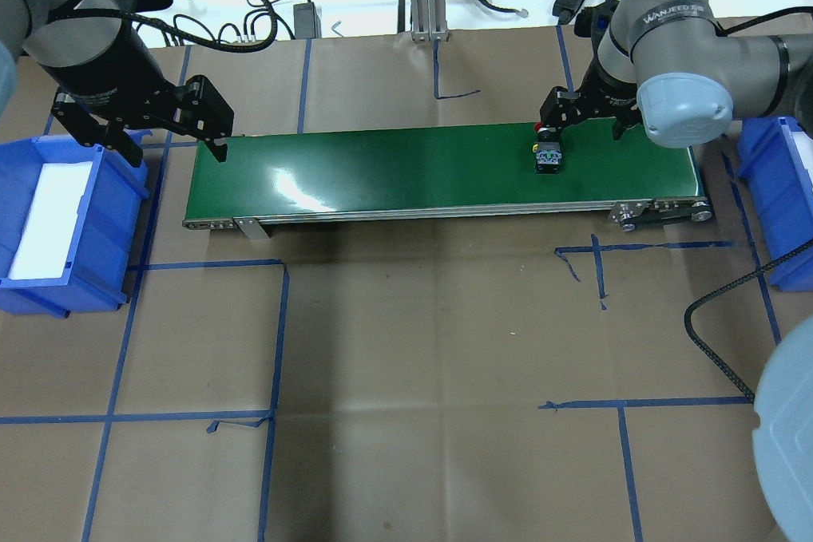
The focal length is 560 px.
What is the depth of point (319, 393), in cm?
80.3
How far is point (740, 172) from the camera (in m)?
0.909
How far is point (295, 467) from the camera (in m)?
0.766
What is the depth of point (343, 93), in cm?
103.6
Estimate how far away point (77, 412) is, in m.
0.810
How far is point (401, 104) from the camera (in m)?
1.010
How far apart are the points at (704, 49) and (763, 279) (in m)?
0.475
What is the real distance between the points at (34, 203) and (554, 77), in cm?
92.5
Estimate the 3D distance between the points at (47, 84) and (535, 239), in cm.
98.7
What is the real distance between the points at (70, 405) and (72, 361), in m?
0.067
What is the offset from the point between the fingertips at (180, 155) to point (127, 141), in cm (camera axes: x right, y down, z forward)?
-4.5, -1.0, -2.1
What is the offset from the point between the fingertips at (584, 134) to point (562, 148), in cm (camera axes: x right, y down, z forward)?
-2.0, 1.0, 4.6
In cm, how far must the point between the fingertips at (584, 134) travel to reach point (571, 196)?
9.2
